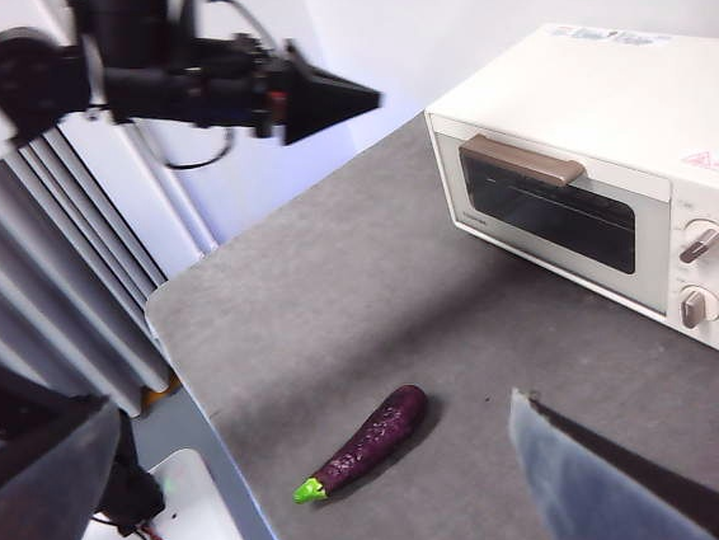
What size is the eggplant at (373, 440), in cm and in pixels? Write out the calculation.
Actual size ≈ 15.2 cm
Endpoints: (314, 500), (422, 392)
Size in pixels = √((422 - 314)² + (500 - 392)²) = 153 px
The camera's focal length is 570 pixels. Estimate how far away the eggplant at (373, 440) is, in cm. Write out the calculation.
Depth = focal length · actual size / size in pixels = 570 · 15.2 / 153 = 56.6 cm
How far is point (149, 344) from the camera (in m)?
1.851
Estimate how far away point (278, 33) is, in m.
1.439
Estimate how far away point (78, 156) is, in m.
1.424
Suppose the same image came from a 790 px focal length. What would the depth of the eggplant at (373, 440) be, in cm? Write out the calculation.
Depth = focal length · actual size / size in pixels = 790 · 15.2 / 153 = 78.5 cm
